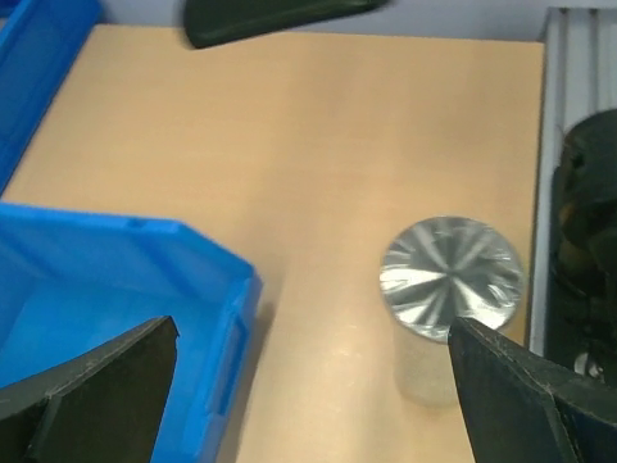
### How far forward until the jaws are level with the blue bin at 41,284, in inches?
In the gripper's forward direction, the gap from the tips to the blue bin at 41,284 measures 7.6 inches.

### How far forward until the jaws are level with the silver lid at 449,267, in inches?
In the gripper's forward direction, the gap from the tips to the silver lid at 449,267 measures 2.9 inches.

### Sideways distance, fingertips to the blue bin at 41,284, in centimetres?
The left/right gap between the gripper fingers and the blue bin at 41,284 measures 25.5 centimetres to the left.

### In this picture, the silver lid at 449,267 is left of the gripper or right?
Aligning the TCP with the silver lid at 449,267 requires a shift to the right.

